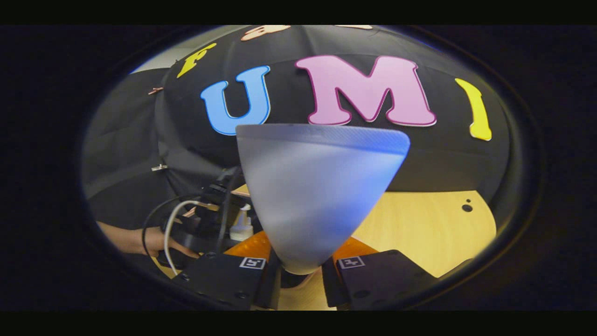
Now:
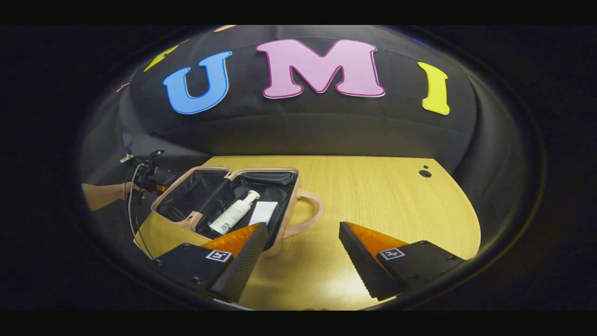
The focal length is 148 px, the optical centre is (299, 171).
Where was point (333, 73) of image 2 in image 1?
[382, 97]
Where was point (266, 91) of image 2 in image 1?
[311, 117]
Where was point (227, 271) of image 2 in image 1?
on the gripper
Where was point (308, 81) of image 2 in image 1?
[356, 107]
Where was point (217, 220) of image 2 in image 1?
hidden
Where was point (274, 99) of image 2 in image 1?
[320, 126]
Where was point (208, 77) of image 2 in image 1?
[247, 95]
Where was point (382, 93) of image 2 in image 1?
[434, 121]
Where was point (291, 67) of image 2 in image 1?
[336, 89]
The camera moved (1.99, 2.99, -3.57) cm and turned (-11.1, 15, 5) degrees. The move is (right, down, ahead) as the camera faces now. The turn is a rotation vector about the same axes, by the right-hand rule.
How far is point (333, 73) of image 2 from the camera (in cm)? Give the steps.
Same point in image 1: (382, 97)
Lens distortion: too large to triangulate
Depth ≈ 32.9 cm
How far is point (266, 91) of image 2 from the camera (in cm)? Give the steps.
Same point in image 1: (311, 117)
Lens distortion: too large to triangulate
Depth ≈ 38.5 cm
